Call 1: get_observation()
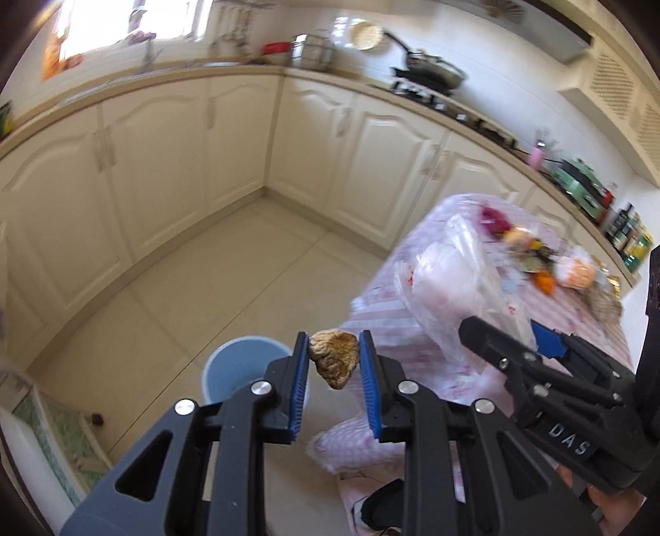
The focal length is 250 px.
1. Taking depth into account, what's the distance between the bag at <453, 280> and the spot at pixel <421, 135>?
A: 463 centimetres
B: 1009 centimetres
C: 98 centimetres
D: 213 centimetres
C
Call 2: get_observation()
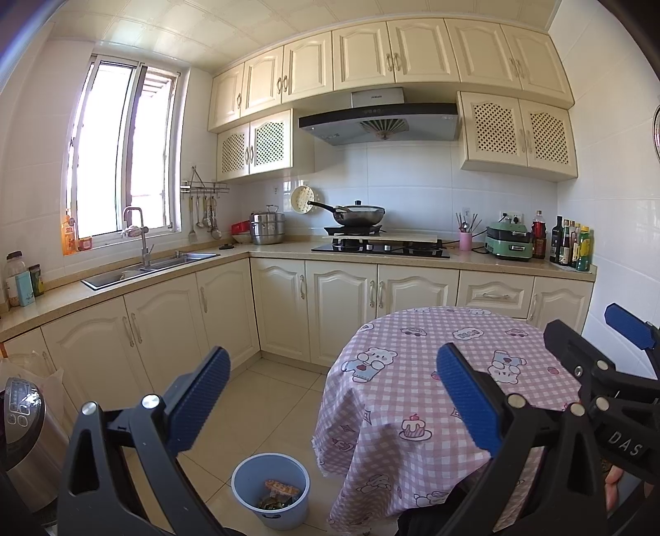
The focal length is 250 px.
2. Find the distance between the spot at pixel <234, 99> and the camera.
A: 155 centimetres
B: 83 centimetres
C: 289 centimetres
A
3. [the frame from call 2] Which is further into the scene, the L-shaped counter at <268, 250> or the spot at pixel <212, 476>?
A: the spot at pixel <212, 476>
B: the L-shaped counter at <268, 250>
B
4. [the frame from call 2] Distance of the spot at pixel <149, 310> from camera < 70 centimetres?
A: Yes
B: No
B
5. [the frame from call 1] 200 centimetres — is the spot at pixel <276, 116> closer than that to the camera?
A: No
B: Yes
B
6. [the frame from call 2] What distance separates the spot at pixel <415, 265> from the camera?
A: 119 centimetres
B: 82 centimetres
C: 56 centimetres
A
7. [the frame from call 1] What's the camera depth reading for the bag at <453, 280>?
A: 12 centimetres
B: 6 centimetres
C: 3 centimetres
A
